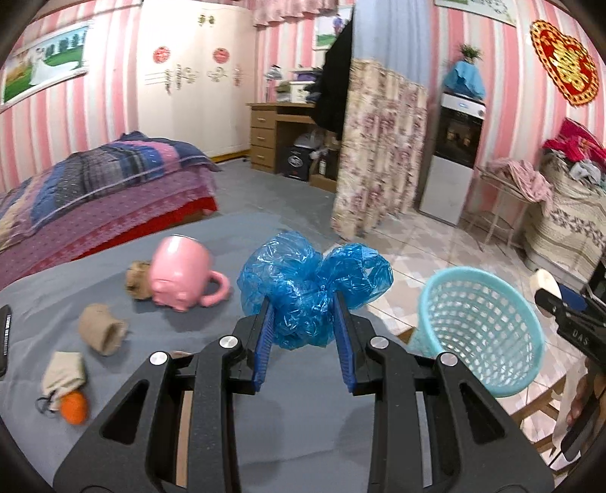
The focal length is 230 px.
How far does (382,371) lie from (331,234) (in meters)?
1.31

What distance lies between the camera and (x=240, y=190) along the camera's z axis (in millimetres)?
1893

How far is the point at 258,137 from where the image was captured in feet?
7.24

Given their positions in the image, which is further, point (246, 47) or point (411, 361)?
point (246, 47)

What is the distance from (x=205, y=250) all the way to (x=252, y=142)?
91.00 inches

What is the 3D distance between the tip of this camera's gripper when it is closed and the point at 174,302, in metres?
0.19

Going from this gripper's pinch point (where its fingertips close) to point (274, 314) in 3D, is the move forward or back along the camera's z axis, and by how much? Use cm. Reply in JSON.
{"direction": "back", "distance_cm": 2.1}

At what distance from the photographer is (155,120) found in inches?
70.77

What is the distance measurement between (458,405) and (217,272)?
0.975 feet

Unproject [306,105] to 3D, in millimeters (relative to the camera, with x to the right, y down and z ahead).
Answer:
(30, -1108, 1689)

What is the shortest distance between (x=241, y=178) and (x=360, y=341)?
89.85 inches

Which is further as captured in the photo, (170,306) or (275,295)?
(170,306)

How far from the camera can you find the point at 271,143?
7.021ft

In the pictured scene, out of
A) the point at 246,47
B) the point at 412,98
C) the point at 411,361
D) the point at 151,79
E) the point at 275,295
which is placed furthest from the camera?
the point at 246,47

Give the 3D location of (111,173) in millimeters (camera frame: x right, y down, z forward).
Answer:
(-874, -309, 766)

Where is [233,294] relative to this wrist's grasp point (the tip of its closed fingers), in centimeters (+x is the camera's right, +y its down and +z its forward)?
(-8.9, 3.4, 15.5)

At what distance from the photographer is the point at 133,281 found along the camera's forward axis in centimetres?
24.1

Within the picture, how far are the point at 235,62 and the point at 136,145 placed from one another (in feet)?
6.35

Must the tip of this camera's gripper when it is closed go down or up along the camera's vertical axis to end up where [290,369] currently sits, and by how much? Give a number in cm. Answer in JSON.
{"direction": "down", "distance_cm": 9.2}

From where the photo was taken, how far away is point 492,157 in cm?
138.4

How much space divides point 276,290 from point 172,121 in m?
2.62

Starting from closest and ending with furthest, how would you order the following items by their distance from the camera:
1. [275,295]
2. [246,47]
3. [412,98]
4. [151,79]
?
[275,295] < [412,98] < [151,79] < [246,47]

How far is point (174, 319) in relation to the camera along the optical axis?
241 millimetres

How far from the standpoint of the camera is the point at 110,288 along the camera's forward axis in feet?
0.83

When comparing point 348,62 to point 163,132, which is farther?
point 163,132

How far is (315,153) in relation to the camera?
78.63 inches

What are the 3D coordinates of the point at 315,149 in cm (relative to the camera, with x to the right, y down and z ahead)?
(11.7, -83.8, 203.9)
